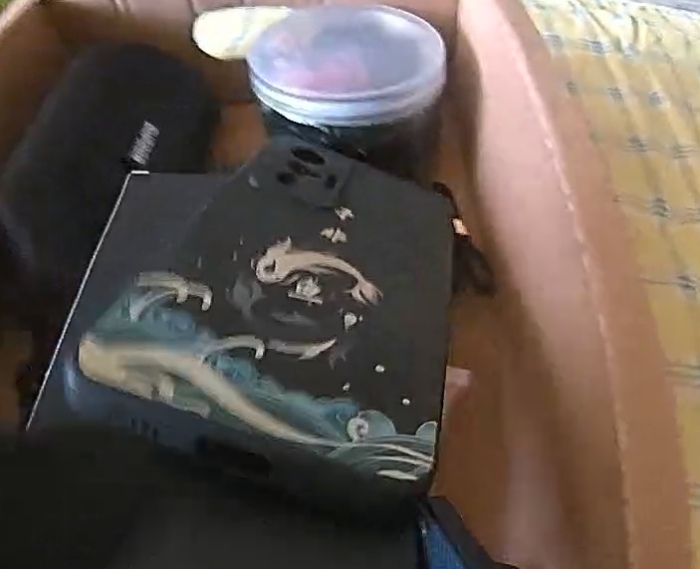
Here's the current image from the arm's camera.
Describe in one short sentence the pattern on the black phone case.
It has a pale fish-like design above blue-green waves.
Is the spot at pixel (273, 506) less than 15 centimetres out from the lens? Yes or no?
yes
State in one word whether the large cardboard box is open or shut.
Open
what's the gap in depth from the spot located at (266, 326) to the cardboard box located at (536, 166)
Give it in cm. A rough figure will do. Tell me briefly.
Close to 5 centimetres.
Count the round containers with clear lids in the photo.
One container
